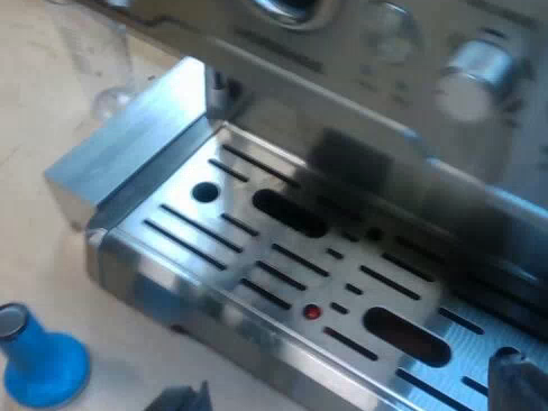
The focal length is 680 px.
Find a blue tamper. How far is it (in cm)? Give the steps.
Pixel: (34, 361)
Opposite edges: (9, 395), (50, 330)
Span in the image = sqrt((50 - 9)^2 + (395 - 330)^2) = 77 px
Real span: about 4.4 cm
Depth = focal length * real span / span in the image = 680 * 4.4 / 77 = 38.9 cm
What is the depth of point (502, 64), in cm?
18.3
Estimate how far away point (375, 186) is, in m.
0.441
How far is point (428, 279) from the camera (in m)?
0.414
